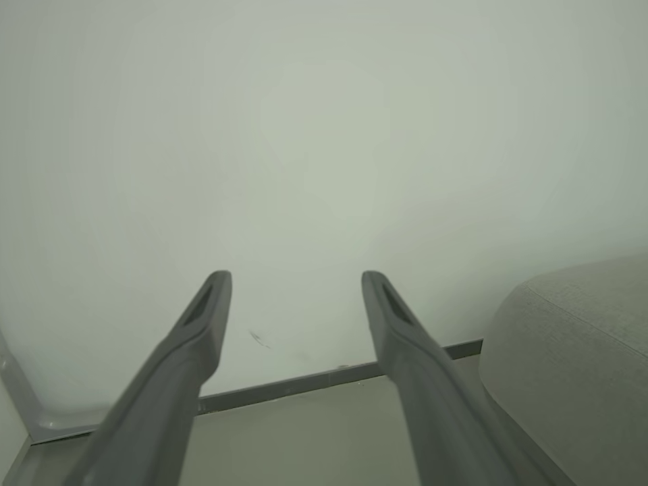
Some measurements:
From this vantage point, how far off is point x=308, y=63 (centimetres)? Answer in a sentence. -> Along the camera's viewing axis, point x=308, y=63 is 59.7 cm out.
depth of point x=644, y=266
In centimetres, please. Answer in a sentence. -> Point x=644, y=266 lies at roughly 56.7 cm from the camera.
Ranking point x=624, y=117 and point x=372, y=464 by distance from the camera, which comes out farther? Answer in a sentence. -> Seen from the camera, of point x=624, y=117 and point x=372, y=464 the further one is point x=624, y=117.
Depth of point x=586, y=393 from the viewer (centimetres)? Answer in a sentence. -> In camera coordinates, point x=586, y=393 has a depth of 45.8 cm.
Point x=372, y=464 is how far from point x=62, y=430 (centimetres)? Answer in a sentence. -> The vector from point x=62, y=430 to point x=372, y=464 has a length of 65.0 cm.
